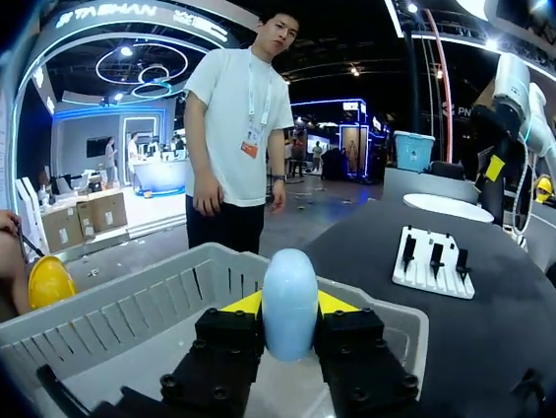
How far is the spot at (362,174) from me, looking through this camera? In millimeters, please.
around 5566 millimeters
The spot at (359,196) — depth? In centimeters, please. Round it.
around 416 centimeters
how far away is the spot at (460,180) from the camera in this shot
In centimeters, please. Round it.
around 113 centimeters
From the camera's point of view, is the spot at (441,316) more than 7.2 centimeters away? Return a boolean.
true
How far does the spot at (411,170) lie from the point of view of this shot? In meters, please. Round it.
around 1.46 meters
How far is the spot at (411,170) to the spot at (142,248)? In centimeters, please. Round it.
around 273 centimeters
